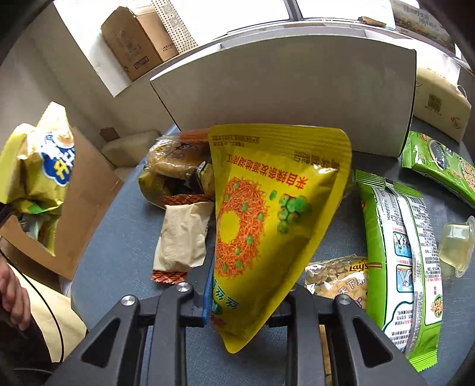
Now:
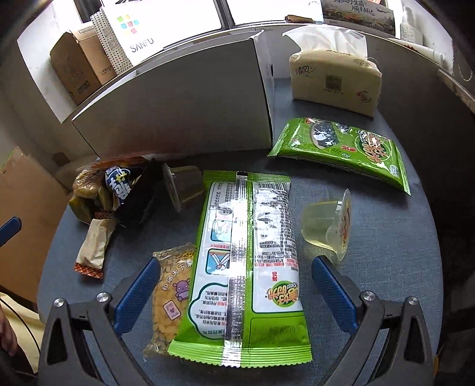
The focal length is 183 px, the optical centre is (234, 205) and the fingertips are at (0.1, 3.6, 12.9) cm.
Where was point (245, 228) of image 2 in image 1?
[416, 243]
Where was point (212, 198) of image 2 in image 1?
[382, 206]
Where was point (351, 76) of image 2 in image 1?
[449, 101]
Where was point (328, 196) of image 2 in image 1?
[447, 217]
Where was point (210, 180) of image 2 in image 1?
[364, 182]
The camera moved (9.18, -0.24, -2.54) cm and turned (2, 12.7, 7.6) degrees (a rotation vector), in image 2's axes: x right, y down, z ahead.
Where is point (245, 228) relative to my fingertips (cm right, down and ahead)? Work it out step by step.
Same point in image 1: (416, 243)
Lens distortion: too large to triangulate
Depth ≈ 11.7 cm
Right of the camera = (x − centre x) × depth / focal length = (245 − 234) × 11.7 / 183 = 0.7 cm
Down from the camera = (y − centre y) × depth / focal length = (228 − 205) × 11.7 / 183 = 1.5 cm
From the fingertips = (right, down, depth) − fingertips = (0.7, 1.5, 11.7) − (0.1, 3.6, 12.9) = (0.6, -2.1, -1.2) cm
Between the fingers? no
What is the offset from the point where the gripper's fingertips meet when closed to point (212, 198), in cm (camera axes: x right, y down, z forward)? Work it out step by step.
Same point in image 1: (382, 206)
Lens distortion: too large to triangulate
Depth ≈ 13.7 cm
Right of the camera = (x − centre x) × depth / focal length = (212 − 234) × 13.7 / 183 = -1.6 cm
Down from the camera = (y − centre y) × depth / focal length = (198 − 205) × 13.7 / 183 = -0.5 cm
From the fingertips = (right, down, depth) − fingertips = (-1.6, -0.5, 13.7) − (0.1, 3.6, 12.9) = (-1.7, -4.1, 0.8) cm
Between the fingers? no
